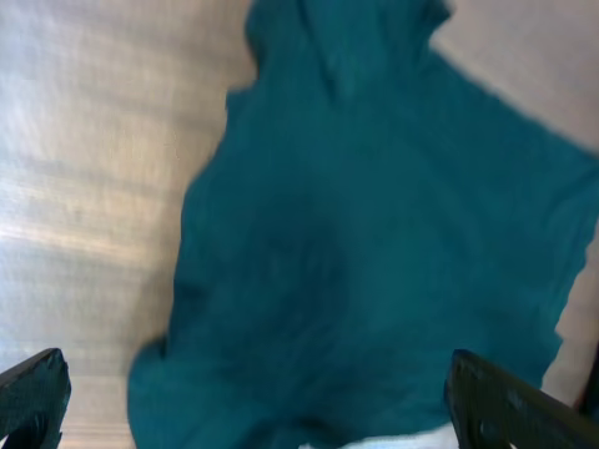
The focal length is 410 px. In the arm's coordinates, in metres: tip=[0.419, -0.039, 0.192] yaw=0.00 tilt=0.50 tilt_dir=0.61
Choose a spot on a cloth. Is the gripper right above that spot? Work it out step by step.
Cloth: pixel (391, 210)
Going straight down, the gripper lands at: (137, 225)
Error right in the image ≈ 0.220 m
Error up in the image ≈ -0.001 m
Image right, in the arm's axes = (cos(yaw), sin(yaw)) = (cos(0.00), sin(0.00)) = (1.000, 0.000)
Image up, in the arm's axes = (-sin(yaw), cos(yaw)) = (0.000, 1.000)
Move = error right * image right + error up * image up = 0.220 * (1.000, 0.000) + (-0.001) * (0.000, 1.000) = (0.220, -0.001) m
Goal = tip + move = (0.419, -0.039) + (0.220, -0.001) = (0.639, -0.040) m
Length of the move = sqrt(0.220^2 + (-0.001)^2) = 0.220 m
Lined up (within 0.02 m)? 0.220 >= 0.02, so no
